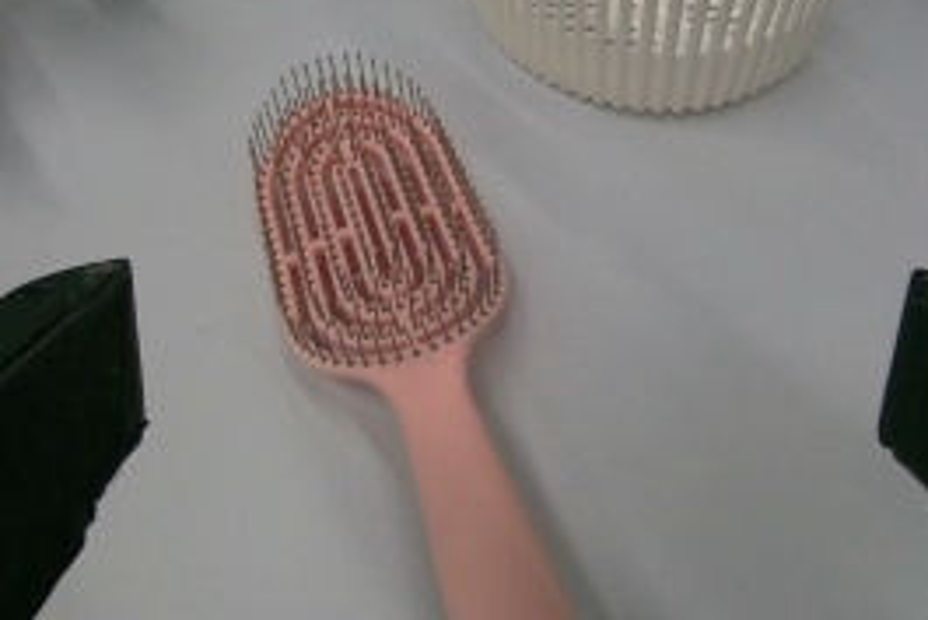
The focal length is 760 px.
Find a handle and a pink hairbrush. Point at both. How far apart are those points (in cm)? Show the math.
Handle: at (509, 611), depth ≈ 16.1 cm
Pink hairbrush: at (379, 236), depth ≈ 24.8 cm
Difference across the image ≈ 8.5 cm
Depth difference = 24.8 − 16.1 = 8.7 cm
Distance = √(difference across the image² + depth difference²) = √(8.5² + 8.7²) = 12.2 cm
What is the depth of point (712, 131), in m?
0.278
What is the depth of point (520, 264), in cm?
25.0
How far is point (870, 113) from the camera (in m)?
0.274
